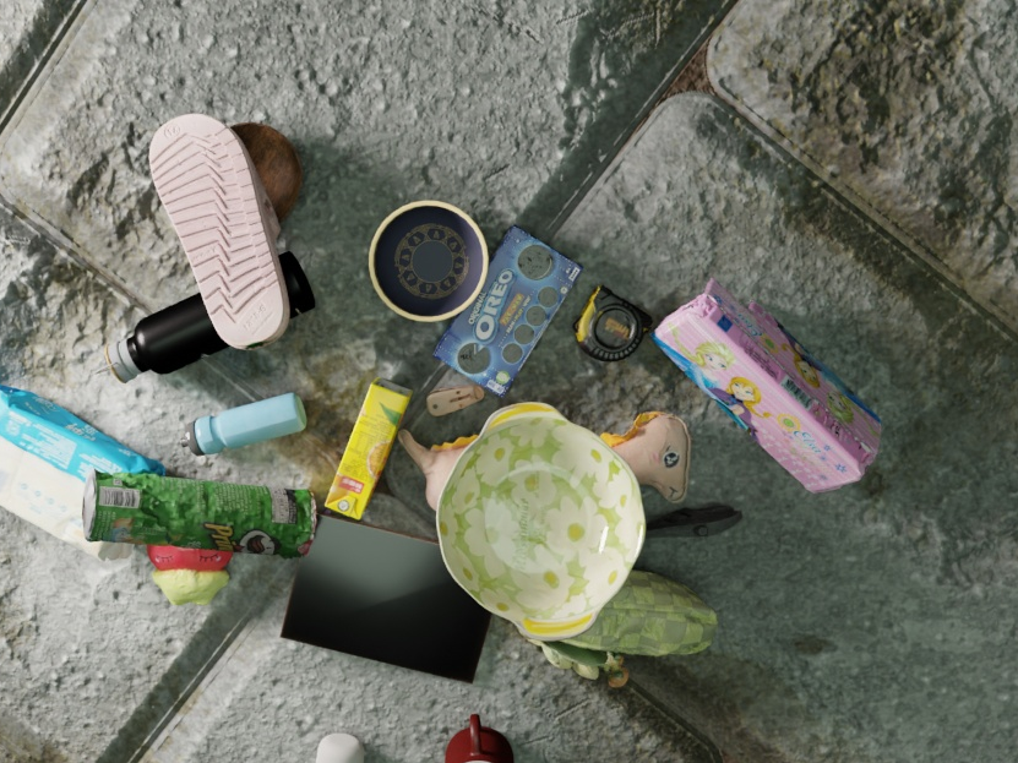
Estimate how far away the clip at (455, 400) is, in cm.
111.7
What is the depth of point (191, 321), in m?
1.088
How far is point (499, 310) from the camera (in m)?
1.089
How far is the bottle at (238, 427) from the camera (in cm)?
114.4
